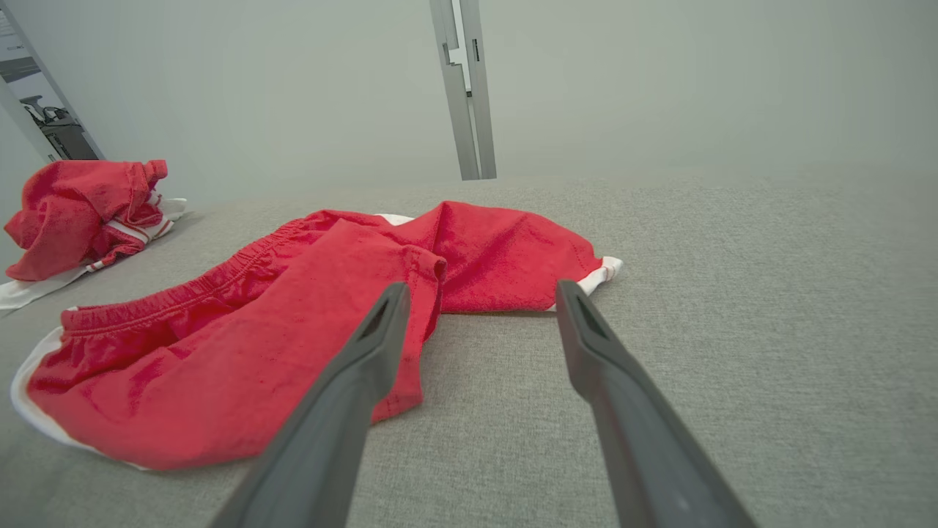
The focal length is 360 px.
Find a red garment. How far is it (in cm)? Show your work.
Position in the image: (79, 193)
Edges: (85, 160), (85, 263)
Size in pixels = 263 - 160 = 103 px
Real size ≈ 12.0 cm
Distance from the camera = focal length × real size / size in pixels = 360 × 12.0 / 103 = 41.9 cm
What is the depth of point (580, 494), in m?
0.156
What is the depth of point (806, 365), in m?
0.182
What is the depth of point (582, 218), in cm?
32.5
